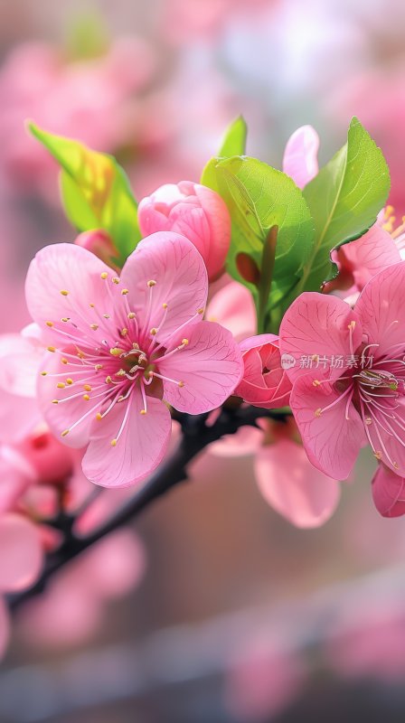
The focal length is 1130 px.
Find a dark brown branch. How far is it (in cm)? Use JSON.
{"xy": [150, 490], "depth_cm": 21.8}
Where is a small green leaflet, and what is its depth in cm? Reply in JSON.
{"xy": [344, 201], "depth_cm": 18.7}
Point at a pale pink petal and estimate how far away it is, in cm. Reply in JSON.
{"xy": [169, 281], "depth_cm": 18.7}
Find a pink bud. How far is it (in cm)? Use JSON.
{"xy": [190, 220], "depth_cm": 18.4}
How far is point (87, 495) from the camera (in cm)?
25.4
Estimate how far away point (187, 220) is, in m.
0.184
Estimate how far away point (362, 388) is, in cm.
19.2
